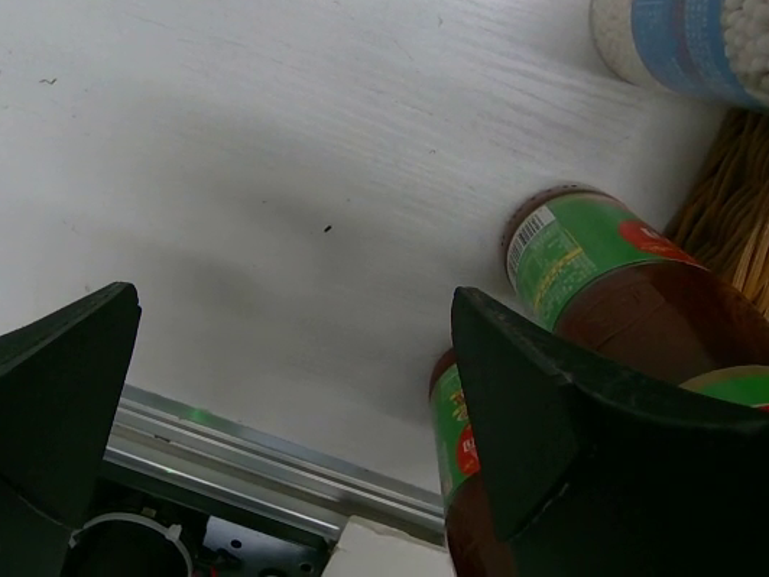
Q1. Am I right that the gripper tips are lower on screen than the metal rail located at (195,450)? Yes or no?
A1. No.

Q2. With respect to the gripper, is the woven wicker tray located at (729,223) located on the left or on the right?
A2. The answer is right.

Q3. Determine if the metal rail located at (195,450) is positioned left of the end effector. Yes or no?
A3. Yes

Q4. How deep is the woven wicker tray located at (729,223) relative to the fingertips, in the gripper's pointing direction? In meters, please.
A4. Still 0.047 m.

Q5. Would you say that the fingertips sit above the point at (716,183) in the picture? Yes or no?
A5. No.

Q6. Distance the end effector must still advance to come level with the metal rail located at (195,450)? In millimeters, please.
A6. Something like 23 mm.

